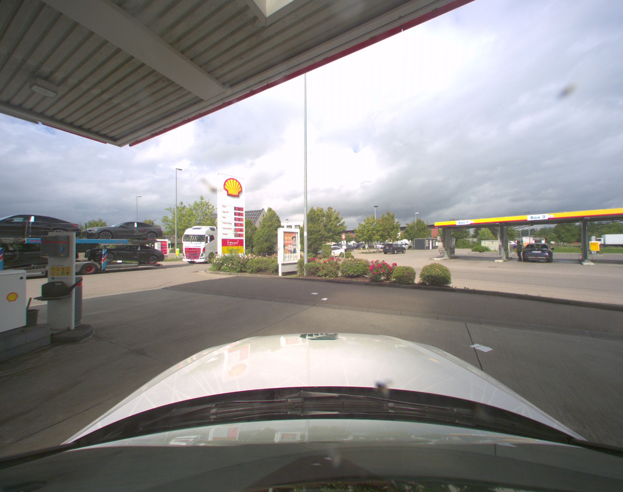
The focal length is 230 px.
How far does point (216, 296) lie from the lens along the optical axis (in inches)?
308

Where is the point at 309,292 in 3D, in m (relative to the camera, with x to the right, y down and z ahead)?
(-0.22, 1.61, 7.85)

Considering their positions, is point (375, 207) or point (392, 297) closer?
point (392, 297)

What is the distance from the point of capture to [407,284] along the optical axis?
851cm

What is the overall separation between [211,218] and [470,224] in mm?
57253

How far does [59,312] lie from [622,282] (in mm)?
18295

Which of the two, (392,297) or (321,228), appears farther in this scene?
(321,228)

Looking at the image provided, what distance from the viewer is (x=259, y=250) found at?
33.4 meters

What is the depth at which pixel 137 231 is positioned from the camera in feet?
58.1

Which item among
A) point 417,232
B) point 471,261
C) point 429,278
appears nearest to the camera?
point 429,278

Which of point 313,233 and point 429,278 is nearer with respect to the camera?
point 429,278

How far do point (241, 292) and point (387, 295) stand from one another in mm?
4962

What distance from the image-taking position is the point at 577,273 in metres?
12.3

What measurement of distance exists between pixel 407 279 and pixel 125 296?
32.8ft

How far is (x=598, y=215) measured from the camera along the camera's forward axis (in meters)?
17.3

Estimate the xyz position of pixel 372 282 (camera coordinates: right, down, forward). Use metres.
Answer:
(2.26, 1.49, 9.34)

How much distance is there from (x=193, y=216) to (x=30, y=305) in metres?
63.1

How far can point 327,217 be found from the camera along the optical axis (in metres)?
31.1

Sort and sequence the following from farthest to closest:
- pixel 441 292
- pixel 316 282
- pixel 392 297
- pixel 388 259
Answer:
pixel 388 259, pixel 316 282, pixel 441 292, pixel 392 297

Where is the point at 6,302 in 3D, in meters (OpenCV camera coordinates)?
(-4.30, 0.79, 3.24)

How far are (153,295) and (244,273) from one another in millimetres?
5669

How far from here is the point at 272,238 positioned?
32.5m

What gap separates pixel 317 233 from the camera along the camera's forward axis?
26.6 m
